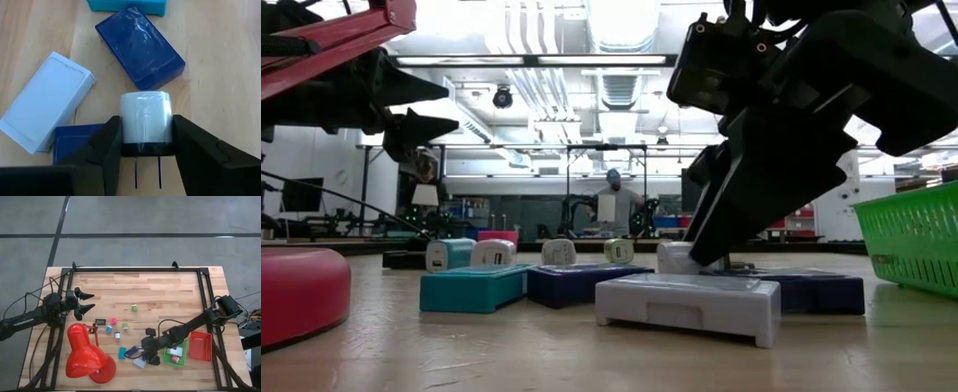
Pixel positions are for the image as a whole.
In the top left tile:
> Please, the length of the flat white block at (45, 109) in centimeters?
6.2
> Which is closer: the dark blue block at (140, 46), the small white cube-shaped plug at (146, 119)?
small white cube-shaped plug
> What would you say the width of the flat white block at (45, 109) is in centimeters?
3.7
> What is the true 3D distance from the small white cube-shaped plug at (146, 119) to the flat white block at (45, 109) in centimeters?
6.8
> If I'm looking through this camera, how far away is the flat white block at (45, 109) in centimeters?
12.4
